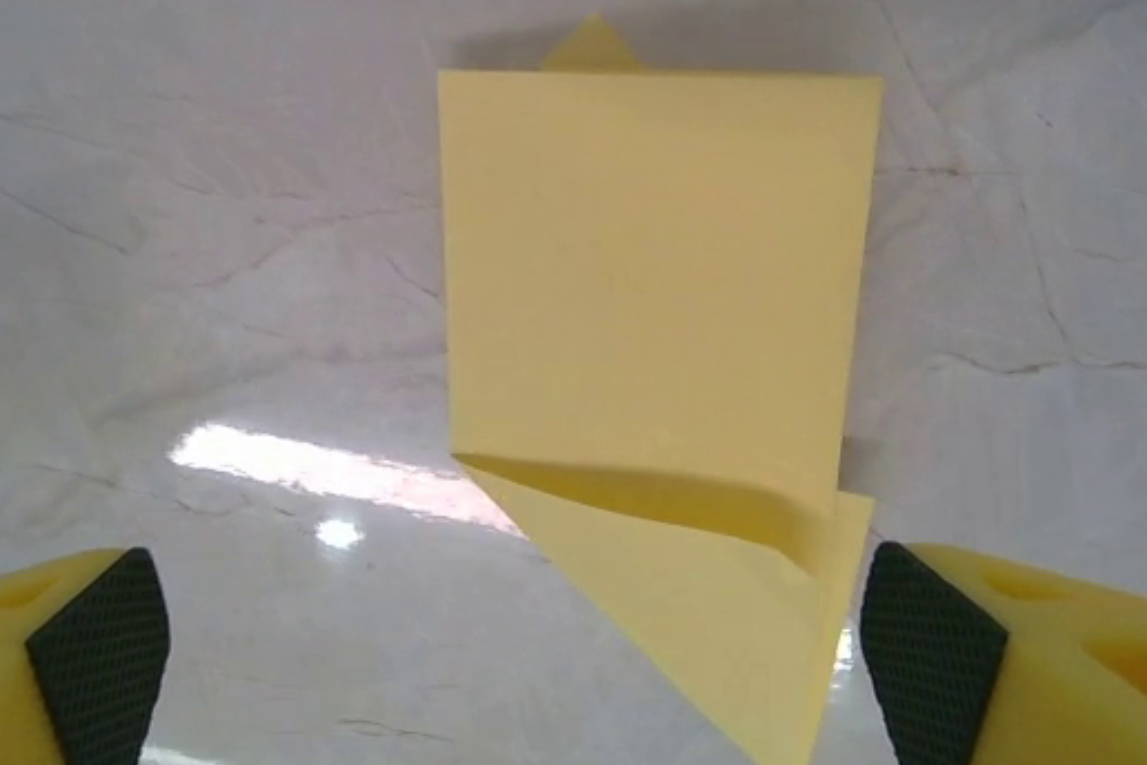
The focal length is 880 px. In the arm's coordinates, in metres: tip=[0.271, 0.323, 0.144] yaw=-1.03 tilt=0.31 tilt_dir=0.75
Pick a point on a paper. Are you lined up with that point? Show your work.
Paper: pixel (654, 325)
Where the gripper would land: (542, 326)
Gap right in the image ≈ 0.027 m
Gap up in the image ≈ 0.002 m
Image right, in the arm's axes = (cos(yaw), sin(yaw)) = (cos(-1.03), sin(-1.03)) = (0.515, -0.857)
Image up, in the arm's axes = (-sin(yaw), cos(yaw)) = (0.857, 0.515)
Move = gap right * image right + gap up * image up = 0.027 * (0.515, -0.857) + 0.002 * (0.857, 0.515) = (0.016, -0.022) m
New position = tip + move = (0.271, 0.323) + (0.016, -0.022) = (0.287, 0.301) m
Length of the move = sqrt(0.016^2 + (-0.022)^2) = 0.027 m
Lined up (within 0.02 m)? 0.027 >= 0.02, so no
